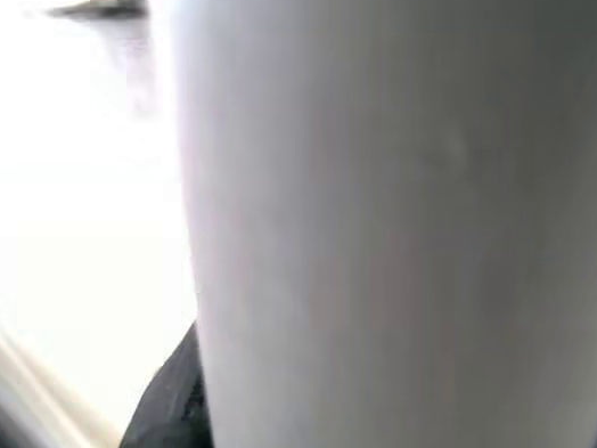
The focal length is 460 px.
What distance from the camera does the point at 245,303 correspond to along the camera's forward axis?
5.5cm

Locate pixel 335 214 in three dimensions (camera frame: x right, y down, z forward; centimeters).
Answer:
(0.4, -0.1, 4.5)

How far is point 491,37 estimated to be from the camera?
39 mm

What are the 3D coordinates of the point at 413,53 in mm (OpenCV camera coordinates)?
(10, -14, 40)

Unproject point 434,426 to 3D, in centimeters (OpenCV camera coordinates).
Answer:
(1.6, 2.4, 5.3)

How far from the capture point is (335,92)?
4.2 centimetres

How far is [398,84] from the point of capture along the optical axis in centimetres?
4.1

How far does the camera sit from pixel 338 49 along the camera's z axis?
40mm

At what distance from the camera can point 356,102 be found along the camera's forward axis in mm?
42

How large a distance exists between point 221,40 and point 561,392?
0.056m

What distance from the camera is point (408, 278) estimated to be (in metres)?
0.046

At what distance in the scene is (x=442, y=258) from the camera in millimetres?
45

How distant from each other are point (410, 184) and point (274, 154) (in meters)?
0.013

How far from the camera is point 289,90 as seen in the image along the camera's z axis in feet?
0.140

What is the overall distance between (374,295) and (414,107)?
0.019 meters

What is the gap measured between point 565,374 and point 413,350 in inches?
0.83

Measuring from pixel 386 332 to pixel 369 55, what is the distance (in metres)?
0.027
